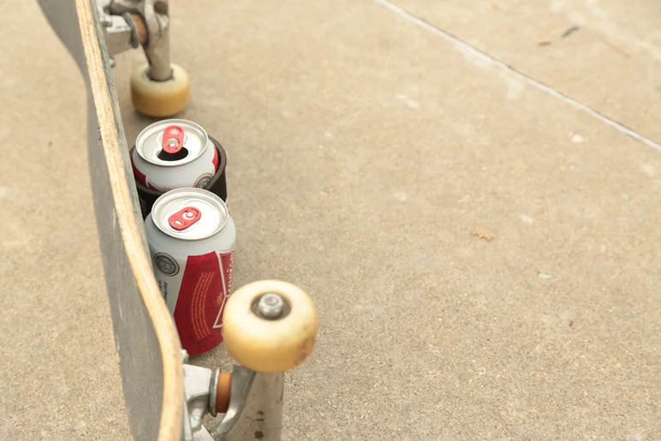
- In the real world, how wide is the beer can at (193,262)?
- 5.5 centimetres
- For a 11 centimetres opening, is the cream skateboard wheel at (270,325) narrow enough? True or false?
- true
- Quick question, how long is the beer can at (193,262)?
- 11.5 centimetres
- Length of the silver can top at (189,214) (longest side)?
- 5.4 centimetres
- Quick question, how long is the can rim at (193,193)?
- 5.4 centimetres
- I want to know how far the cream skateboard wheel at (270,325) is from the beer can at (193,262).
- 15.7 centimetres
